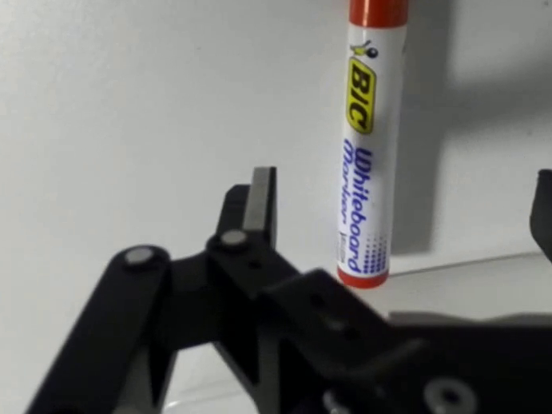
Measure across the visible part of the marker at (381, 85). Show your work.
True size ≈ 1.7 cm
Endpoints: (346, 83), (401, 87)
Size in the image = √((401 - 346)² + (87 - 83)²) = 55 px
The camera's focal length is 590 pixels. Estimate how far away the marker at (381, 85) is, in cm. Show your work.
Distance = focal length · true size / size in the image = 590 · 1.7 / 55 = 18.2 cm
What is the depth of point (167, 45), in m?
0.20
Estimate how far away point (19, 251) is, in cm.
24.6
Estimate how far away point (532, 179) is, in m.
0.20
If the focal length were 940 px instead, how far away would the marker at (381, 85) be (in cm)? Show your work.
Distance = focal length · true size / size in the image = 940 · 1.7 / 55 = 29.1 cm
